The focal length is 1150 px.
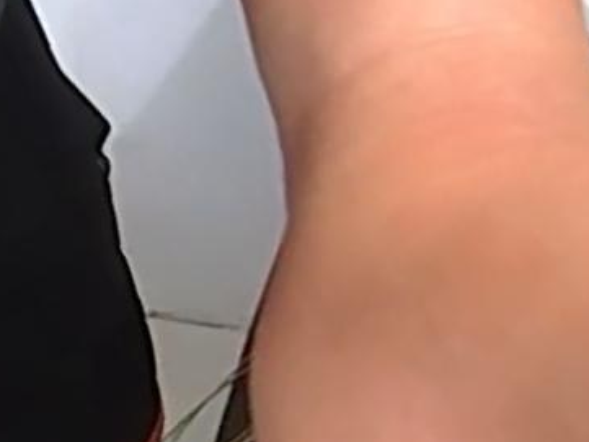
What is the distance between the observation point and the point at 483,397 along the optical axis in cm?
11.9

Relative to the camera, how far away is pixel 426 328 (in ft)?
0.409

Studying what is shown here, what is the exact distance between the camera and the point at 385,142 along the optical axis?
5.75 inches

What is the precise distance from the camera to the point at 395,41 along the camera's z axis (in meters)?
0.158

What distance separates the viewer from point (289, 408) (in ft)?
0.459

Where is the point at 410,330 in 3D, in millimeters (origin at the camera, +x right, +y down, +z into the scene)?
(13, 12, 126)

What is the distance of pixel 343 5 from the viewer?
0.164 m

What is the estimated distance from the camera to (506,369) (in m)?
0.117

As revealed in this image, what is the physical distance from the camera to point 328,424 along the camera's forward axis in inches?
5.26

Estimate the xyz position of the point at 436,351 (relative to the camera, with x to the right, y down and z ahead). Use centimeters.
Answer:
(1.5, 1.4, 12.3)

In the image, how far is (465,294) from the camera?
0.405 ft
